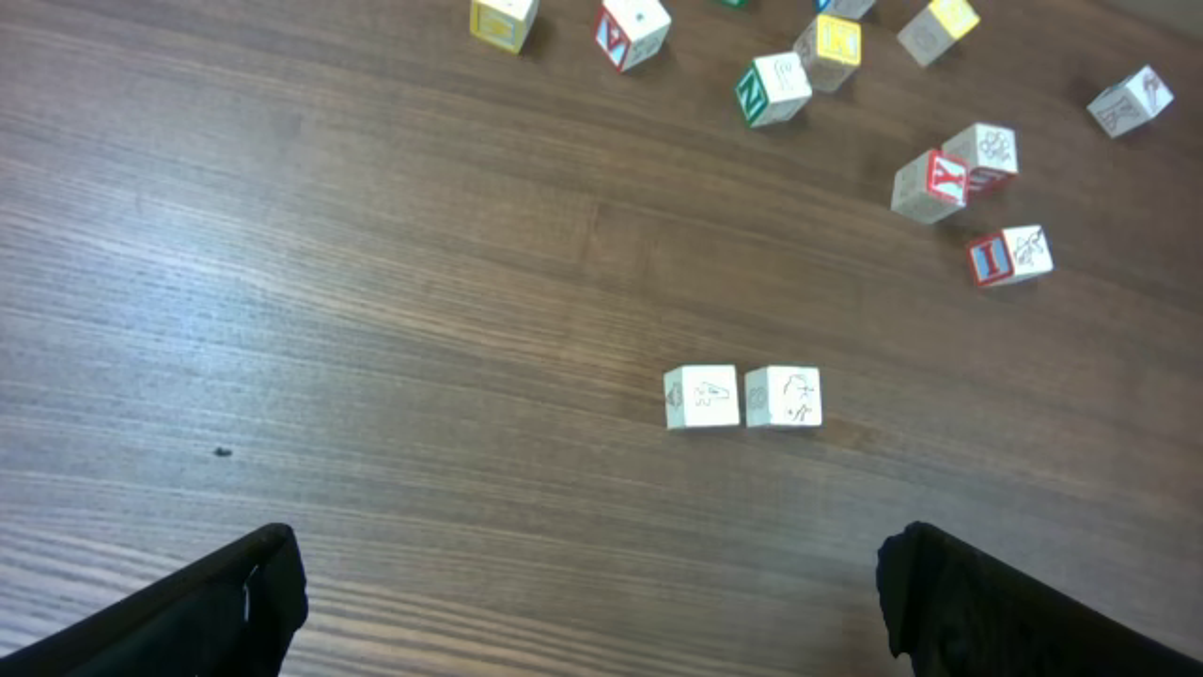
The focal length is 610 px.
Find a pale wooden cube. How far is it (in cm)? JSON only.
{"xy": [933, 179], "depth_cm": 36.3}
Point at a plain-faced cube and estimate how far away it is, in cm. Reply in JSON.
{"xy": [782, 393], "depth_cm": 31.3}
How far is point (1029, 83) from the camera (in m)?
0.440
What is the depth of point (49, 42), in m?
0.299
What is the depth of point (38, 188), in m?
0.285
